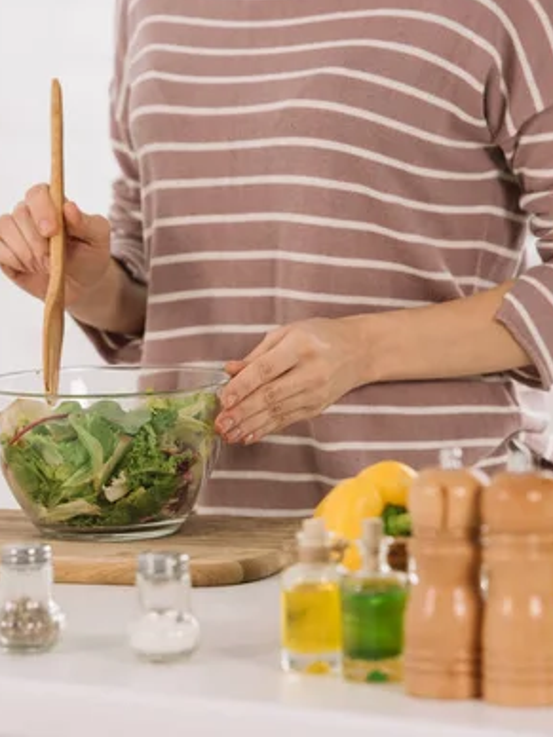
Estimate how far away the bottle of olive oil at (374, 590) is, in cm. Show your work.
Edge pixels: (374, 518), (374, 682)
Real span: about 10.6 cm
Apparent span = 682 - 518 = 164 px
Focal length: about 2880 px
Distance = focal length * real span / apparent span = 2880 * 10.6 / 164 = 186.1 cm
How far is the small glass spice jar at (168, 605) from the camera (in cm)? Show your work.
Edge pixels: (166, 551), (166, 661)
Real span: about 7.4 cm
Apparent span = 661 - 551 = 110 px
Distance = focal length * real span / apparent span = 2880 * 7.4 / 110 = 193.7 cm
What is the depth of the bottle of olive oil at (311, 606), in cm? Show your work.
Edge pixels: (312, 518), (309, 674)
Real span: about 10.2 cm
Apparent span = sqrt((312 - 309)^2 + (674 - 518)^2) = 156 px
Distance = focal length * real span / apparent span = 2880 * 10.2 / 156 = 188.3 cm
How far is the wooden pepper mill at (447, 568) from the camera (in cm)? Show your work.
Edge pixels: (444, 468), (441, 698)
Real span: about 14.4 cm
Apparent span = sqrt((444 - 441)^2 + (698 - 468)^2) = 230 px
Distance = focal length * real span / apparent span = 2880 * 14.4 / 230 = 180.3 cm
